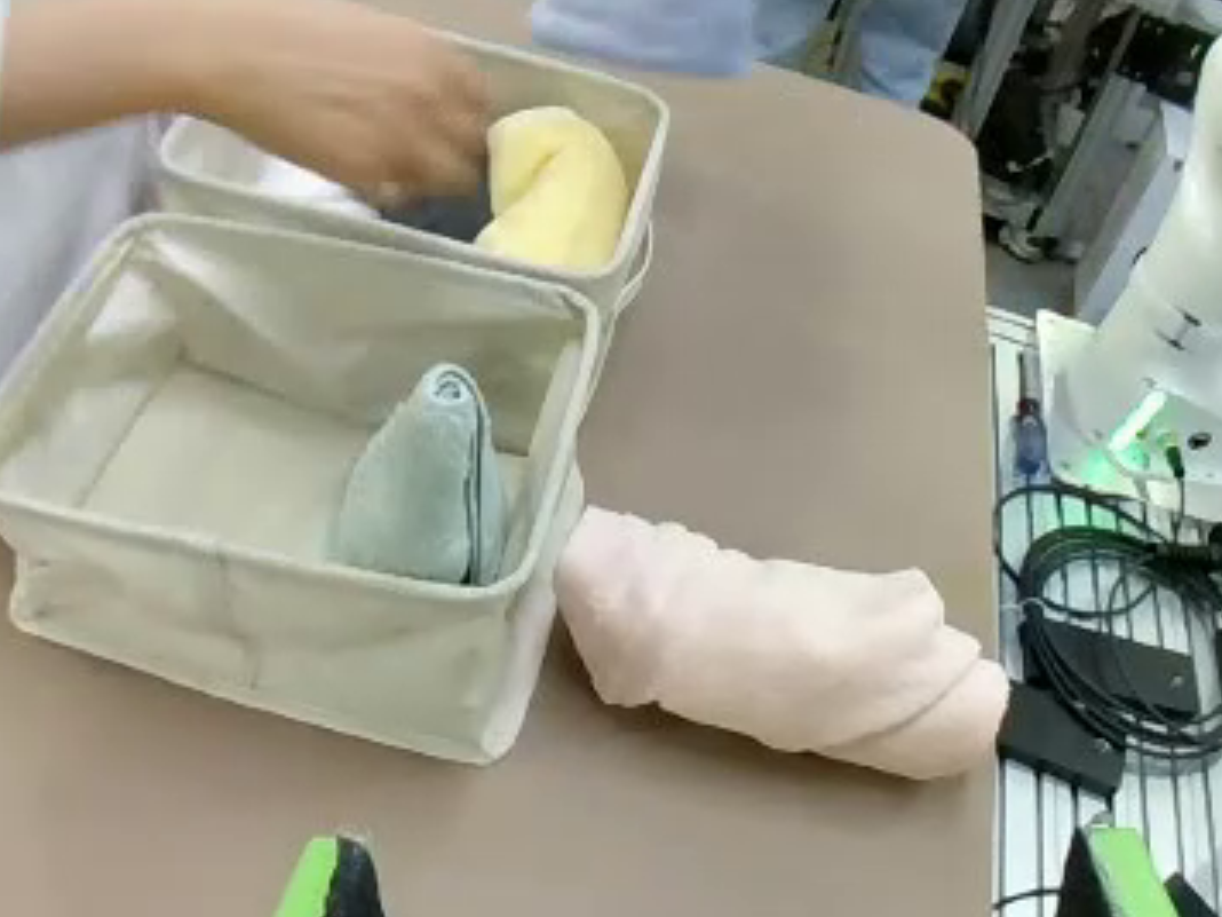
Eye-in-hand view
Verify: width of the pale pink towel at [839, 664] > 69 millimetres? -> yes
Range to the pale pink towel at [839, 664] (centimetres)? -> approximately 60.1 centimetres
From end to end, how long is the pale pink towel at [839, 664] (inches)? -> approximately 9.2 inches
